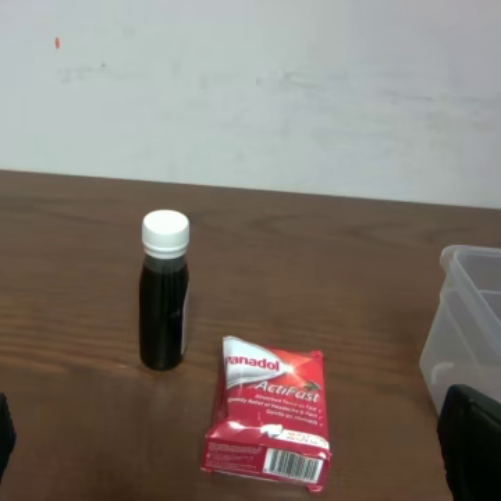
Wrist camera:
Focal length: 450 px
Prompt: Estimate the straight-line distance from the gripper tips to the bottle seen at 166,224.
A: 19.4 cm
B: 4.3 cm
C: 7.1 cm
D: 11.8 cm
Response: A

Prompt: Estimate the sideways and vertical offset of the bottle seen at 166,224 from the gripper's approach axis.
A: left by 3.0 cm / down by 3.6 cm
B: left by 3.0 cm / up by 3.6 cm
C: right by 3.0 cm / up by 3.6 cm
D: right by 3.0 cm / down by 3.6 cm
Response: A

